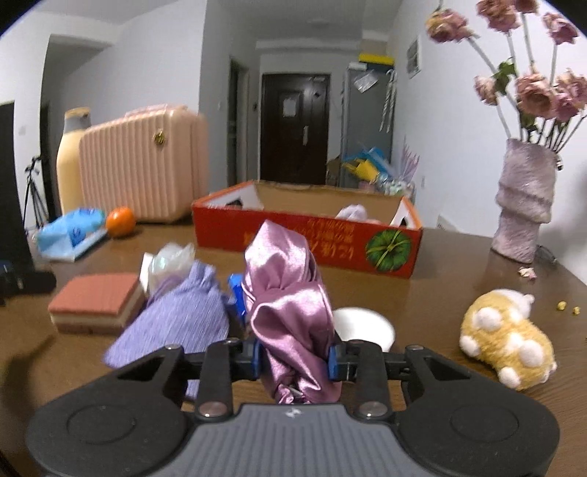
Tell me how far into the scene pixel <271, 128> sits, measured from the camera. Round it. 171 inches
Looking at this photo, what's the depth of the lilac cloth pouch located at <176, 319>? Round it. 8 inches
distance camera the yellow plush toy located at <506, 349>
Round it. 7 inches
How far back from the lens is pixel <115, 136>? Round it. 17 inches
Next, the distance between the white round foam block located at <363, 326> and pixel <440, 190>. Round it. 59 inches
